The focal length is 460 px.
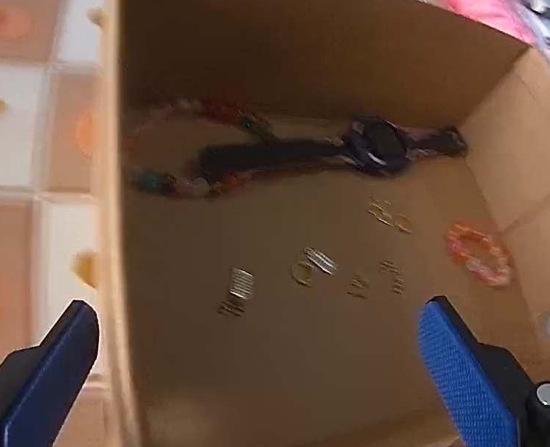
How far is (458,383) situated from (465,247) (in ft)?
0.788

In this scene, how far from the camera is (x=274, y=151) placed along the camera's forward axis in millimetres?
273

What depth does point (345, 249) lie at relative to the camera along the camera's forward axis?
27.2cm

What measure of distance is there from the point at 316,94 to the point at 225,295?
150 millimetres

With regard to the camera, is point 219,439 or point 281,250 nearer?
point 219,439

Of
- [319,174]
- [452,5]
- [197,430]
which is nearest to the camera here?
[197,430]

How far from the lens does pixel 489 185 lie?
13.48 inches

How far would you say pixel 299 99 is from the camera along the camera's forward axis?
0.969 feet

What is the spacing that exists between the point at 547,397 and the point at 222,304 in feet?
0.574

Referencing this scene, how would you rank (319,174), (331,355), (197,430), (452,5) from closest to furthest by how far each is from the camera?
1. (197,430)
2. (331,355)
3. (319,174)
4. (452,5)

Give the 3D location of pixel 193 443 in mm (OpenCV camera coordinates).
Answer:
(-36, 102, 189)

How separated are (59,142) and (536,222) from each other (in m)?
0.328

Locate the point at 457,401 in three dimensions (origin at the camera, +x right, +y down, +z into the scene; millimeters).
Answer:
(40, 40, 89)

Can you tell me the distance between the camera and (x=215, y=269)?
235 mm

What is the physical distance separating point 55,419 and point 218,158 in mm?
192

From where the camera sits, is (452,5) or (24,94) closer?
(24,94)

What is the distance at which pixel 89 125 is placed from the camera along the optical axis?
24.9cm

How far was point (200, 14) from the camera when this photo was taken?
0.721ft

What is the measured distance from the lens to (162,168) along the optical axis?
0.247 m

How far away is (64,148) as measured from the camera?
235mm

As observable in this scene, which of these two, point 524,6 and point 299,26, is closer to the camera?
point 299,26

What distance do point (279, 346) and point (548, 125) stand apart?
0.244 metres

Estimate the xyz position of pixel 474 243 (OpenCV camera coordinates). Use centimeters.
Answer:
(14.8, 1.7, 31.6)
